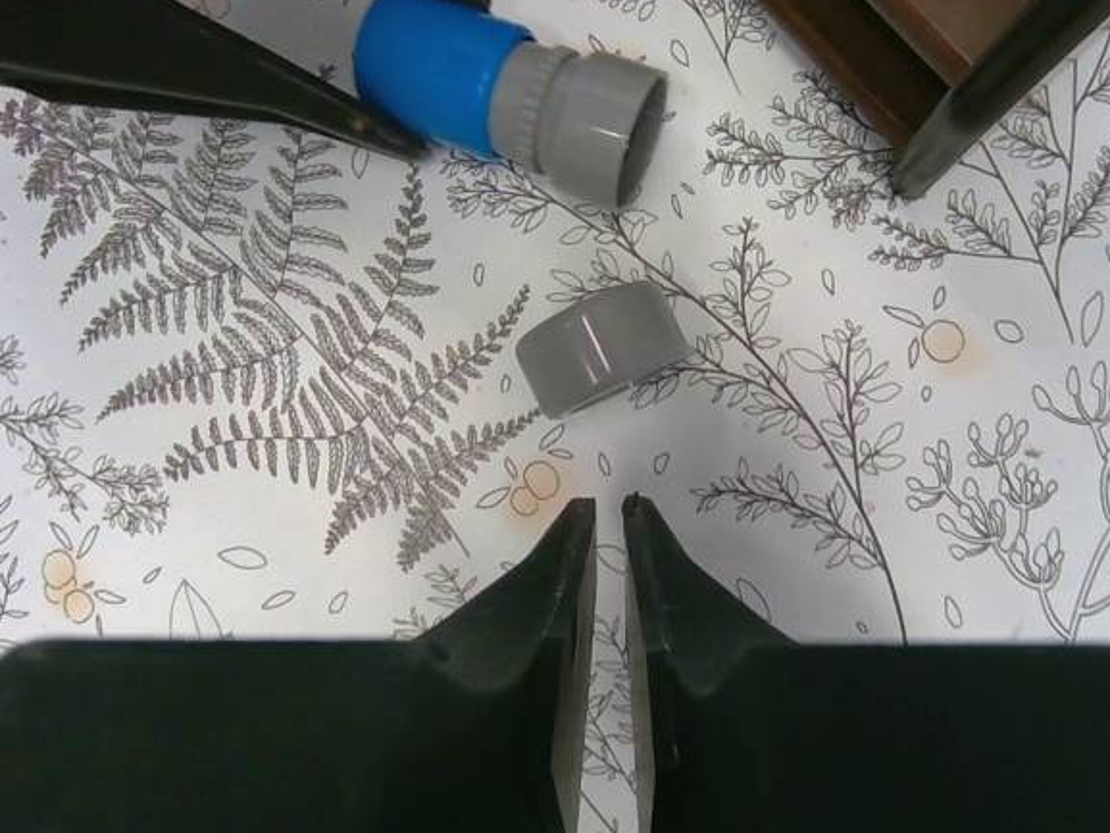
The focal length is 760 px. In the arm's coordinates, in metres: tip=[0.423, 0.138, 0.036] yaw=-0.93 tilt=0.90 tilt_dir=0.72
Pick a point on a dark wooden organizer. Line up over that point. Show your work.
Dark wooden organizer: at (933, 35)
Spot straight below the gripper: (619, 505)
Gap right in the image ≈ 0.056 m
Gap up in the image ≈ 0.080 m
Image right, in the arm's axes = (cos(yaw), sin(yaw)) = (cos(-0.93), sin(-0.93)) = (0.598, -0.802)
Image up, in the arm's axes = (-sin(yaw), cos(yaw)) = (0.802, 0.598)
Move = gap right * image right + gap up * image up = 0.056 * (0.598, -0.802) + 0.080 * (0.802, 0.598) = (0.098, 0.003) m
Goal = tip + move = (0.423, 0.138) + (0.098, 0.003) = (0.521, 0.141) m
Length of the move = sqrt(0.098^2 + 0.003^2) = 0.098 m
Lined up already (within 0.02 m)? 0.098 >= 0.02, so no
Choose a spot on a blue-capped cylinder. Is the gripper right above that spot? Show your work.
Blue-capped cylinder: at (458, 74)
Spot straight below the gripper: (619, 505)
Gap right in the image ≈ -0.029 m
Gap up in the image ≈ 0.087 m
Image right, in the arm's axes = (cos(yaw), sin(yaw)) = (cos(-0.93), sin(-0.93)) = (0.598, -0.802)
Image up, in the arm's axes = (-sin(yaw), cos(yaw)) = (0.802, 0.598)
Move = gap right * image right + gap up * image up = -0.029 * (0.598, -0.802) + 0.087 * (0.802, 0.598) = (0.052, 0.075) m
Goal = tip + move = (0.423, 0.138) + (0.052, 0.075) = (0.475, 0.213) m
Length of the move = sqrt(0.052^2 + 0.075^2) = 0.091 m
Lined up (within 0.02 m)? 0.091 >= 0.02, so no
